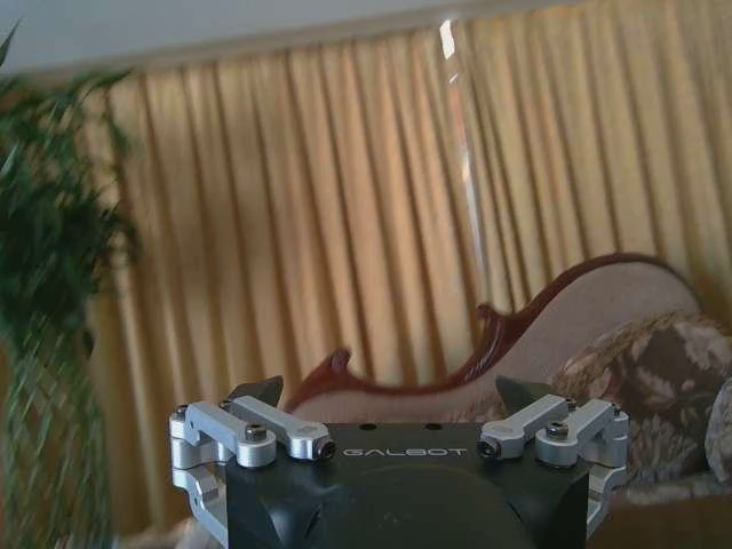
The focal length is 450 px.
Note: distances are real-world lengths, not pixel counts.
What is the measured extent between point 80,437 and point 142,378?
66.6 cm

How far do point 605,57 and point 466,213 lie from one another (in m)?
1.092

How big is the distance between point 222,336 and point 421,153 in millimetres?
1338

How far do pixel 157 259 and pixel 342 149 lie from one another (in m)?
1.064

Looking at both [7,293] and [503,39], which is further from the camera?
[503,39]

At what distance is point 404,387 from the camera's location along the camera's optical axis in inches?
66.83

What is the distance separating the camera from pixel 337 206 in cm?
222.7

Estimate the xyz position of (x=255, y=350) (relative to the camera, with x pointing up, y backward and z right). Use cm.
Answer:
(-34.7, -223.1, -55.6)

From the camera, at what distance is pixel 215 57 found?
2.228 meters

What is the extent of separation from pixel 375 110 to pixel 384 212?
0.515 meters

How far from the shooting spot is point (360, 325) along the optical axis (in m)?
2.216

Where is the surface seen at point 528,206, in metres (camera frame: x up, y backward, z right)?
(0.373, -2.263, 0.811)

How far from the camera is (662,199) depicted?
2.257 meters

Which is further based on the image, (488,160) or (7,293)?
(488,160)

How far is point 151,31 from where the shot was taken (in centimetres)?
186.5

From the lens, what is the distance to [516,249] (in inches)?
88.48

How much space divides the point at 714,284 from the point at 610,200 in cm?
66.1

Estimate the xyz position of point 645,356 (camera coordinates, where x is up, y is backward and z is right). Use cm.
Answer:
(-23.7, -139.5, 86.7)

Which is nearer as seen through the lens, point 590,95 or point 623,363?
point 623,363

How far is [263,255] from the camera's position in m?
2.230

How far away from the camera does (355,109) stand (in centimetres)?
224.1
